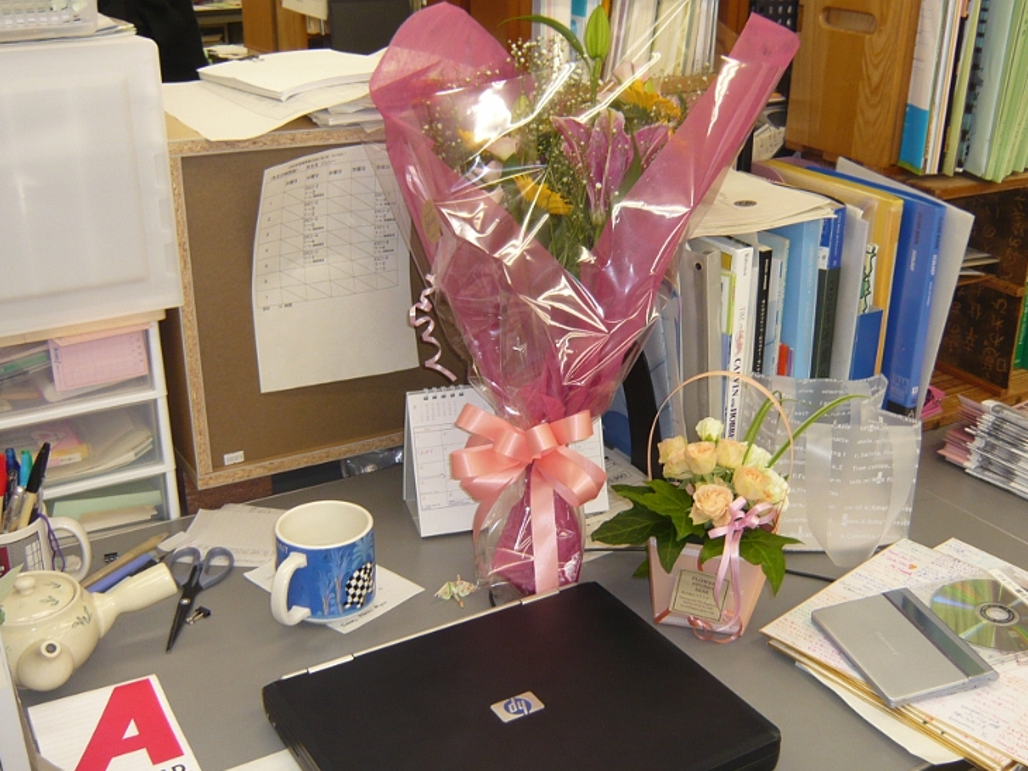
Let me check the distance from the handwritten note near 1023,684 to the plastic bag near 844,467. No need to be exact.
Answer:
Approximately 0.27 meters
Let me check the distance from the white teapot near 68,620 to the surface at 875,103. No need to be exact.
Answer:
Approximately 0.86 meters
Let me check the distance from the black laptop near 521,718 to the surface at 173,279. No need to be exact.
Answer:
Approximately 0.44 meters
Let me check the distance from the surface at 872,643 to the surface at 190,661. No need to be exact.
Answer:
Approximately 0.50 meters
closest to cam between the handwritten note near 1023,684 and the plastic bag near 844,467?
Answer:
The handwritten note
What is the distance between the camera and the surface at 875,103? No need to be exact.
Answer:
Approximately 1.55 meters
